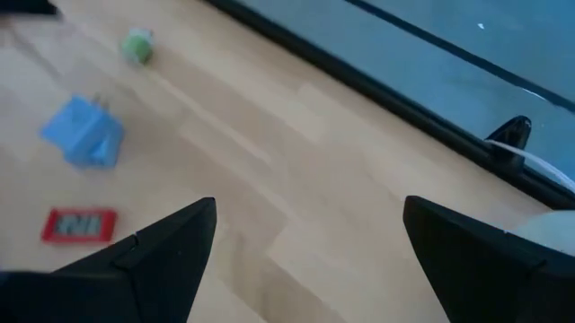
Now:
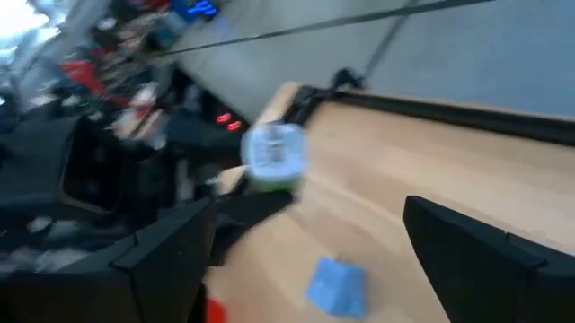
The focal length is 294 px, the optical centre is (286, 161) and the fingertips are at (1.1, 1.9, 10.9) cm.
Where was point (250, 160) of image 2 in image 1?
out of view
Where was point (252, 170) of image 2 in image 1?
out of view
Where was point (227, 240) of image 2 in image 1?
out of view
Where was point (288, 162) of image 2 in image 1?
out of view
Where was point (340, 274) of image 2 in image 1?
[91, 115]
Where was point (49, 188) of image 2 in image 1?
out of view
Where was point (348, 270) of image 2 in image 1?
[101, 113]
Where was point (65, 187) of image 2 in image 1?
out of view
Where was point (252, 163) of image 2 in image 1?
out of view
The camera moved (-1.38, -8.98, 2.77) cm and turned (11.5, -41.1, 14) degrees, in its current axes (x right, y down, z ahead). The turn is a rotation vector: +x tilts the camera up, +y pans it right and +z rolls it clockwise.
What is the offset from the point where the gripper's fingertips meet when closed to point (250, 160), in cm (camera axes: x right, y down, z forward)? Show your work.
Same point in image 1: out of view, so can't triangulate
Depth ~ 14.9 cm
Right of the camera = (x - centre x) * depth / focal length = (250 - 286) * 14.9 / 294 = -1.8 cm
Down from the camera = (y - centre y) * depth / focal length = (160 - 161) * 14.9 / 294 = -0.1 cm
From the fingertips = (right, down, depth) - fingertips = (-1.8, -0.1, 14.9) - (1.1, 1.9, 10.9) = (-2.9, -2.0, 4.0) cm
If I closed now, would that point be between the fingertips? no
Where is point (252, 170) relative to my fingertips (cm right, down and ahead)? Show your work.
Same point in image 1: out of view, so can't triangulate
Depth ~ 14.9 cm
Right of the camera = (x - centre x) * depth / focal length = (252 - 286) * 14.9 / 294 = -1.7 cm
Down from the camera = (y - centre y) * depth / focal length = (170 - 161) * 14.9 / 294 = 0.5 cm
From the fingertips = (right, down, depth) - fingertips = (-1.7, 0.5, 14.9) - (1.1, 1.9, 10.9) = (-2.8, -1.4, 4.0) cm
If I closed now, would that point be between the fingertips? no
